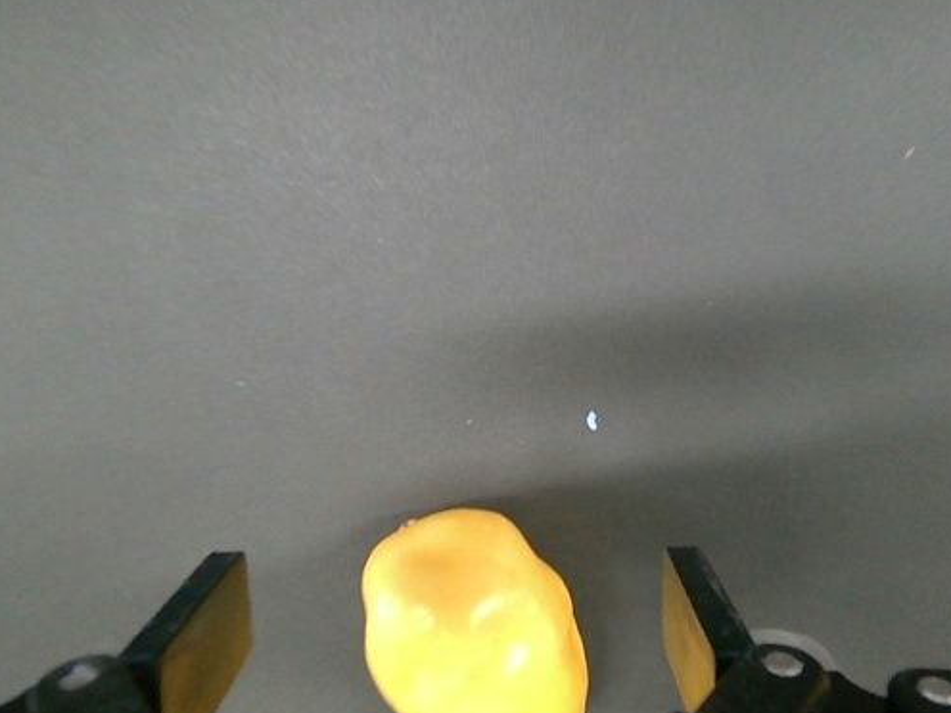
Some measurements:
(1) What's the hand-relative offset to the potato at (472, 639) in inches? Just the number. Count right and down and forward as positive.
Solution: (0, 2, 2)
